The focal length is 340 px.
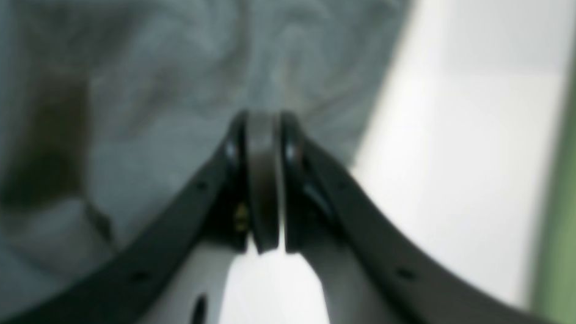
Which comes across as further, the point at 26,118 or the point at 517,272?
the point at 517,272

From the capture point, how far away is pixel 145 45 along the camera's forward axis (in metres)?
0.185

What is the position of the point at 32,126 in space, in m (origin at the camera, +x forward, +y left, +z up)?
(0.164, 0.130, 0.018)

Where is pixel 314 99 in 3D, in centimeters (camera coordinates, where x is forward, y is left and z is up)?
(21.0, -1.6, 3.9)

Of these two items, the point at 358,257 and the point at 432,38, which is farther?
the point at 432,38

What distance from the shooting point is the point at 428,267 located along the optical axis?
6.1 cm

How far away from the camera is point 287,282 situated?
0.190 meters

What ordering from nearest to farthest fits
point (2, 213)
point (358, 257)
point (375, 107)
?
point (358, 257) → point (2, 213) → point (375, 107)

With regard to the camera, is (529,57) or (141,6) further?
(529,57)

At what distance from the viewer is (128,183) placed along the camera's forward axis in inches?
6.84

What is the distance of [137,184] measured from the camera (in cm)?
17.5

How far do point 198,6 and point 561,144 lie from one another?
28.5 centimetres

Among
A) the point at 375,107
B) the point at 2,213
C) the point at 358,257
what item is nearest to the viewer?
the point at 358,257

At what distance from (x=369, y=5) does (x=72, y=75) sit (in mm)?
190

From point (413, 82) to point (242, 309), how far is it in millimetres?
182

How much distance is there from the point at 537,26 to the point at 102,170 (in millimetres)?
337

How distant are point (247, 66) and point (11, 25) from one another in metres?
0.124

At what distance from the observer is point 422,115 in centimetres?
23.2

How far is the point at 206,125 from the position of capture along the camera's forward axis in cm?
19.0

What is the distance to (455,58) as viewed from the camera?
0.247 m

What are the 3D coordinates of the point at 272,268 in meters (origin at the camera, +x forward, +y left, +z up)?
(0.189, 0.009, -0.060)

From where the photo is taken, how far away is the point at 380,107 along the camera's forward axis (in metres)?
0.223

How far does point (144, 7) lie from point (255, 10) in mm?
65
